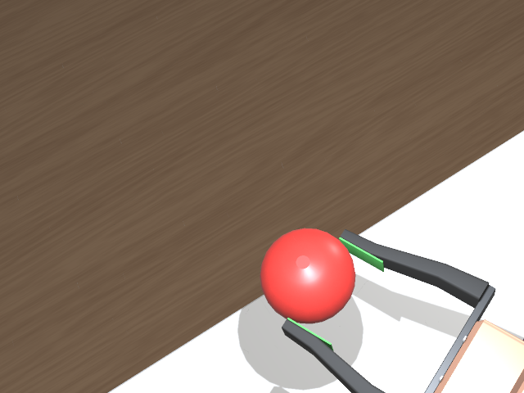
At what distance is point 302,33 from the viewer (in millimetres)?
2311

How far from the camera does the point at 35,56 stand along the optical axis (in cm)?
227.1

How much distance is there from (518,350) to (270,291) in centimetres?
18.4

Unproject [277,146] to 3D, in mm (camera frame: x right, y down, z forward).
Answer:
(30, -101, 2157)

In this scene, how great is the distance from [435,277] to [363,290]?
0.31 meters

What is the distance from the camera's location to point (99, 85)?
223.3 cm

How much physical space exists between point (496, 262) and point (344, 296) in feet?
1.24

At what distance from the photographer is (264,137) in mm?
2167

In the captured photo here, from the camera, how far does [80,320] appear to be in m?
1.95

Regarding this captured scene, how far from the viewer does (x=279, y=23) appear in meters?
2.33

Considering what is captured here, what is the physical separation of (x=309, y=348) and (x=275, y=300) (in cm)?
4.3

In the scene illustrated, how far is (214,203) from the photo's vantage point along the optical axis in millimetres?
2086

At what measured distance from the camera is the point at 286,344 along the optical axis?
1.08 metres

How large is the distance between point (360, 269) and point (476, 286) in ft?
1.11

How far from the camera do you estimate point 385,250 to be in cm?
81.0

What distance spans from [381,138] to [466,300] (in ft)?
4.53

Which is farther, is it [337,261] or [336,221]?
[336,221]

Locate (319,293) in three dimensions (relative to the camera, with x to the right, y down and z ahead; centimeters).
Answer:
(4.2, 7.1, 78.6)

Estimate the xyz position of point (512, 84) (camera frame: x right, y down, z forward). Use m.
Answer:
(0.523, -0.233, 2.243)

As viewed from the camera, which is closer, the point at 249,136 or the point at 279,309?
the point at 279,309

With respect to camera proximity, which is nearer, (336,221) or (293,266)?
(293,266)
